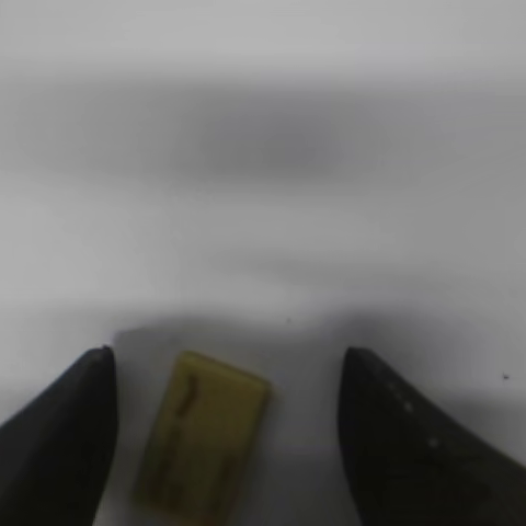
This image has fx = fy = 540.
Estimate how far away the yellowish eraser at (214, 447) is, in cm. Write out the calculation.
Actual span ≈ 2.2 cm
Endpoints: (152, 426), (249, 460)
Apparent span = √((249 - 152)² + (460 - 426)²) = 103 px
Depth = focal length × actual span / apparent span = 540 × 2.2 / 103 = 11.5 cm
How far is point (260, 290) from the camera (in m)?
0.127
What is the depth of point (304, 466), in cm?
12.4
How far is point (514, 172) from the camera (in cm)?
12.5
